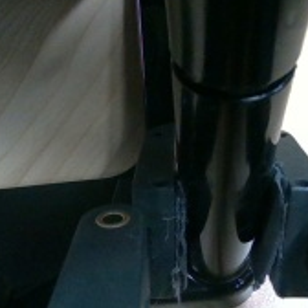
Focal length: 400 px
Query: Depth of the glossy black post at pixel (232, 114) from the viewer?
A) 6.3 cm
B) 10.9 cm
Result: A) 6.3 cm
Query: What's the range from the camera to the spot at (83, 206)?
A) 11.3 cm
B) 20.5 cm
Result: A) 11.3 cm
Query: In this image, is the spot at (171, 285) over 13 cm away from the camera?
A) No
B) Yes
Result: A) No
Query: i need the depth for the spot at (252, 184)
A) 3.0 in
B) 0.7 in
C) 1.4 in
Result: A) 3.0 in
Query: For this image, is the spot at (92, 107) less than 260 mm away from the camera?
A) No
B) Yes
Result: B) Yes
